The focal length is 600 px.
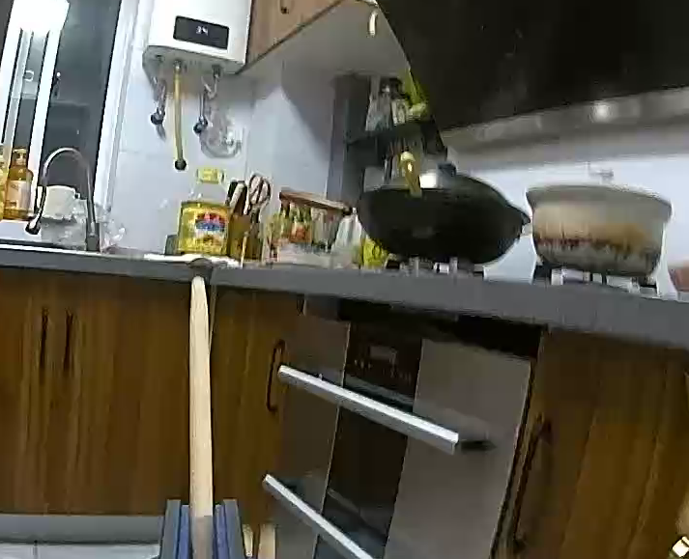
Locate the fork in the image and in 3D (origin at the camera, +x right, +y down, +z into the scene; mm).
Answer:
(685, 516), at (319, 187, 441)

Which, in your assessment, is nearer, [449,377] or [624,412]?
[624,412]

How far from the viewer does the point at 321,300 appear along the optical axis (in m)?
1.100

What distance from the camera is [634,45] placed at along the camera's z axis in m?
1.012

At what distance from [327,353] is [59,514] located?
908 millimetres

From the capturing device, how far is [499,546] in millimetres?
621

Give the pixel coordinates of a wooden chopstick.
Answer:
(198, 409)

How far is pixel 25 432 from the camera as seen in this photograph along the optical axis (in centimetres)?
129.3

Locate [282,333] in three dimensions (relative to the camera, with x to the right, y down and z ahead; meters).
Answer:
(-0.128, 0.112, 1.226)

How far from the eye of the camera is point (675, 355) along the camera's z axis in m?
0.487

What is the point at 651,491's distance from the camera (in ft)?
1.569

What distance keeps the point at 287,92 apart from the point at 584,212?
1.394 m

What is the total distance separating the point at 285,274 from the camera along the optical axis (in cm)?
113.9

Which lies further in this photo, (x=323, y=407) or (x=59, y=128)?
(x=59, y=128)

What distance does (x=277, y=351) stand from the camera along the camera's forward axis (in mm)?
1176

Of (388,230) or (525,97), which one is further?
(525,97)

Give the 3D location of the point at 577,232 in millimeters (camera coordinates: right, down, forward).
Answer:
(351, -80, 843)

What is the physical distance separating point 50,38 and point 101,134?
1.464 ft

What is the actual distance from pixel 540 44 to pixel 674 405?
955mm
